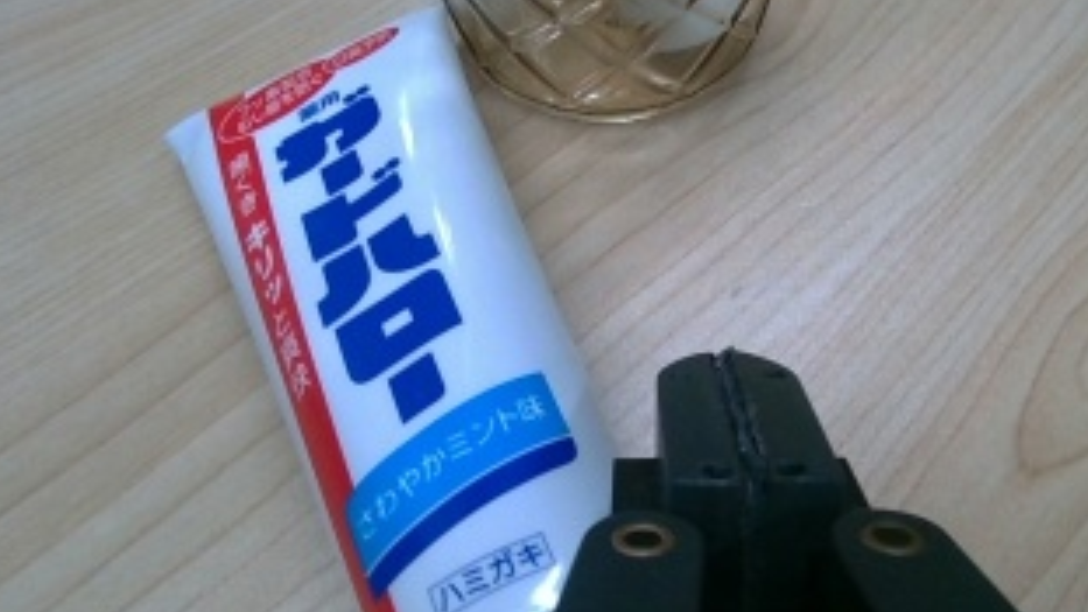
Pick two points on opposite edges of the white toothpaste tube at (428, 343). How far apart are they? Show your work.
Physical size ≈ 4.5 cm
Opposite edges: (281, 404), (549, 294)
Size in pixels = √((549 - 281)² + (404 - 294)²) = 290 px
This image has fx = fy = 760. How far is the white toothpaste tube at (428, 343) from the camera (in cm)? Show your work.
Depth = focal length · physical size / size in pixels = 760 · 4.5 / 290 = 11.8 cm
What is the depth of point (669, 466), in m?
0.081
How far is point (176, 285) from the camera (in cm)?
14.5
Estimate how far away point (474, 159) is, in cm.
12.9
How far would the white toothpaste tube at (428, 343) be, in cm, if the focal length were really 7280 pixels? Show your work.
Depth = focal length · physical size / size in pixels = 7280 · 4.5 / 290 = 113.0 cm
